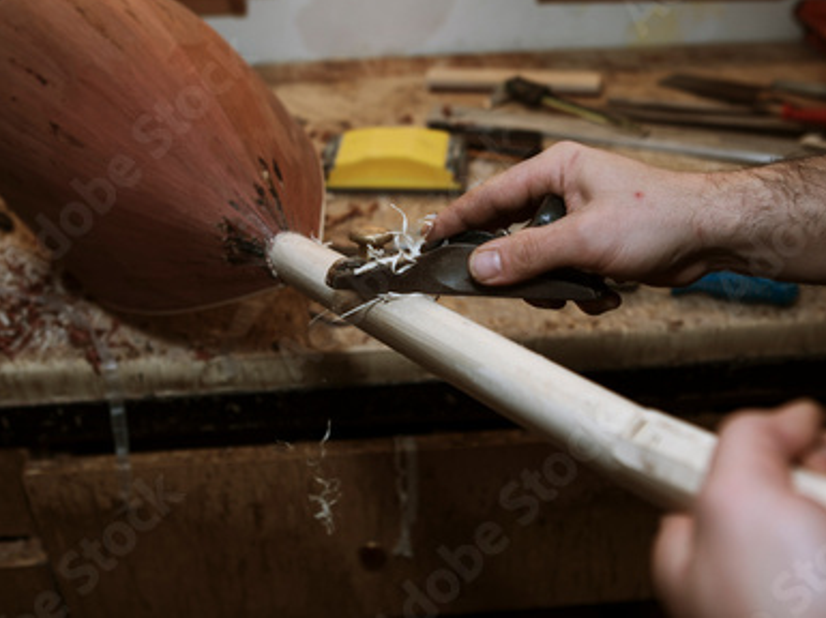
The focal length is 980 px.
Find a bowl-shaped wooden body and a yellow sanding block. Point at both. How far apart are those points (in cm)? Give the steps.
Bowl-shaped wooden body: at (134, 142), depth ≈ 62.7 cm
Yellow sanding block: at (395, 159), depth ≈ 80.1 cm
Offset in the image plane ≈ 16.0 cm
Depth offset = 80.1 - 62.7 = 17.4 cm
Distance = √(offset in the image plane² + depth offset²) = √(16.0² + 17.4²) = 23.6 cm
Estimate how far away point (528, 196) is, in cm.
61.6
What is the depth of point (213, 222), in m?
0.626
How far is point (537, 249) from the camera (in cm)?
54.8
